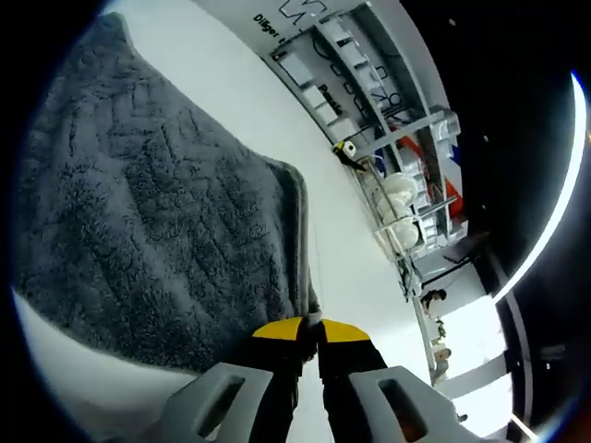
Hey, which is nearer the camera, the point at <343, 116> or the point at <385, 197>? Answer: The point at <385, 197>
Range to the point at <405, 184>? Report lengths in m. Answer: Roughly 0.736m
Depth-wise, which is further back, the point at <277, 83> or the point at <385, 329>? Answer: The point at <277, 83>
Estimate depth: the point at <253, 134>. Report lengths in m. Answer: Roughly 0.206m
Depth to the point at <380, 221>, please. Report lengths in m. Answer: Roughly 0.667m
If you measured straight from the point at <343, 116> to the point at <385, 329> with a ruler, what would you get? Report lengths in m. Answer: Roughly 2.280m
